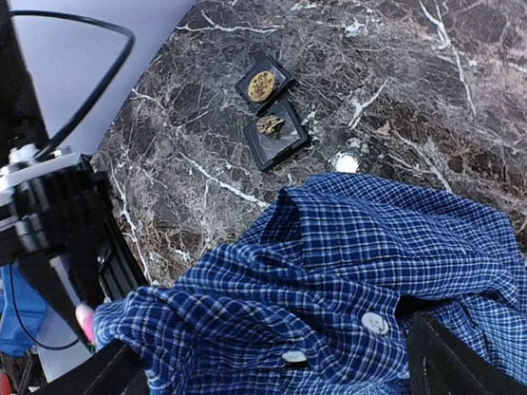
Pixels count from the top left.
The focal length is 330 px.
In the frame, are the jaws right or left of the gold disc?
Right.
To get the shirt @ column 294, row 309 onto the gold disc, is the required image direction down or up?
Up.
With respect to the camera, is the shirt @ column 294, row 309 moved farther or closer when it's brought to the gold disc?
Farther.
